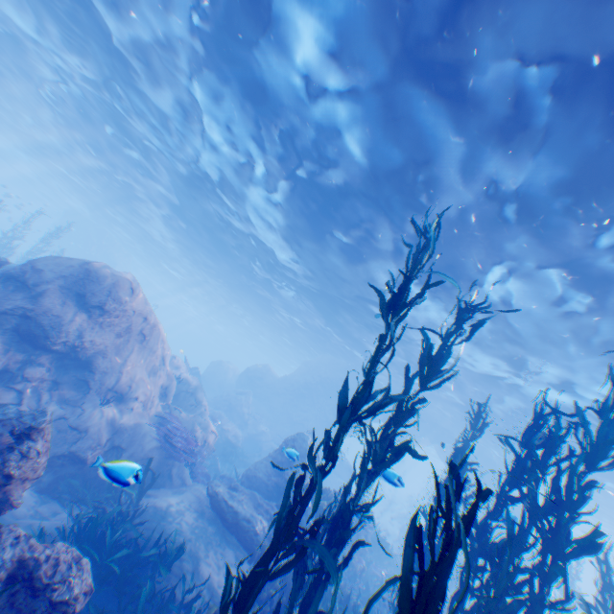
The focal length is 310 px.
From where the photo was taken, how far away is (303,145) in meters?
11.4

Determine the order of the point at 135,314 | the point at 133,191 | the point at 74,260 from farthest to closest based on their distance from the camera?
the point at 133,191 → the point at 135,314 → the point at 74,260

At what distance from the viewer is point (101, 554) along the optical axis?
6.40 m

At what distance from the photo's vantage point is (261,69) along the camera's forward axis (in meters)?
9.80

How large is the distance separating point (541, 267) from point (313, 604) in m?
11.1

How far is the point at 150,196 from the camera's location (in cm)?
2397

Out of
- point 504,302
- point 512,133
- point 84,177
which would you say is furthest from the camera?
point 84,177

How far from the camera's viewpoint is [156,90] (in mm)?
13398

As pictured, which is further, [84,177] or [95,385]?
[84,177]

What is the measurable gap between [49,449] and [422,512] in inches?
333

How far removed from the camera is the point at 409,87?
793 cm

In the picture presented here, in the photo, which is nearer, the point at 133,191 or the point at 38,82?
the point at 38,82

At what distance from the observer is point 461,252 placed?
11438 mm

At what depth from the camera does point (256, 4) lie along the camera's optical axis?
830cm

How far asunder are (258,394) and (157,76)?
2630cm

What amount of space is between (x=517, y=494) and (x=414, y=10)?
997 centimetres

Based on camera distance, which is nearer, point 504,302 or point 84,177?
point 504,302

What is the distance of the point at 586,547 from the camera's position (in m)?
4.82

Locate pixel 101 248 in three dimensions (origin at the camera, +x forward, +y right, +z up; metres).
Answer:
(43.41, -29.10, 8.21)

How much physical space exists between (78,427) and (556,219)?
15.0 meters

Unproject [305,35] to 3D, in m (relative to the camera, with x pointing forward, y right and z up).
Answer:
(8.27, -0.04, 7.30)

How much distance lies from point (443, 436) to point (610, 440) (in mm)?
27176

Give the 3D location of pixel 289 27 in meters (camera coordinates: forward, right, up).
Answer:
(8.32, -0.48, 7.58)
